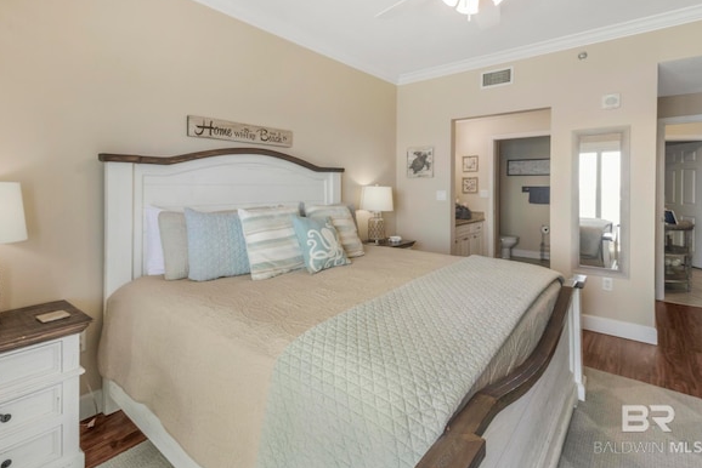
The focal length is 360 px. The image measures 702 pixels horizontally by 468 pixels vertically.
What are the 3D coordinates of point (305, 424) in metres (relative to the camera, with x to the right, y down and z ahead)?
(-0.12, 0.51, 0.97)

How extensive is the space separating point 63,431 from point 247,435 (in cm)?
109

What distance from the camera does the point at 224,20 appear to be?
8.26 ft

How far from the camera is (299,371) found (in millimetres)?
1031

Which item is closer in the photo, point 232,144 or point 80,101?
point 80,101

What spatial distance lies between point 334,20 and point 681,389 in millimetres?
3518

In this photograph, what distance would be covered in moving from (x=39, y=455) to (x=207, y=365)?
0.98 m

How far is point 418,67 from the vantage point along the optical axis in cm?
387

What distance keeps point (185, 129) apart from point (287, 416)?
2.02 metres

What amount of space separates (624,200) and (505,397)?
2.96 meters

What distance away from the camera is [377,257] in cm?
263

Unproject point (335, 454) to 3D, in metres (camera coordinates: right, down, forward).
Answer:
(-0.04, 0.54, 0.90)

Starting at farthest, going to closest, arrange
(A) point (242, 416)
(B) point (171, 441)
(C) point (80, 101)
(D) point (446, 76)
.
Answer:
(D) point (446, 76) > (C) point (80, 101) > (B) point (171, 441) > (A) point (242, 416)

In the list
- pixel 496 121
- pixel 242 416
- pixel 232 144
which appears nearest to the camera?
pixel 242 416

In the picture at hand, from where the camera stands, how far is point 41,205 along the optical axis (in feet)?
6.05

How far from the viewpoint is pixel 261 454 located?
41.8 inches

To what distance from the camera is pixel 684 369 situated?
2.56m

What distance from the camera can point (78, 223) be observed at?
197 centimetres

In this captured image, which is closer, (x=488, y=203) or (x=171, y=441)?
(x=171, y=441)

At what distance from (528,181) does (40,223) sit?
22.4ft

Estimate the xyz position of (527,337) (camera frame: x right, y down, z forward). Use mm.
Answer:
(679, 398, 1391)

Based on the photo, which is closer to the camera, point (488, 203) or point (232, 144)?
point (232, 144)

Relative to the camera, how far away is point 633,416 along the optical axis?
2047 mm
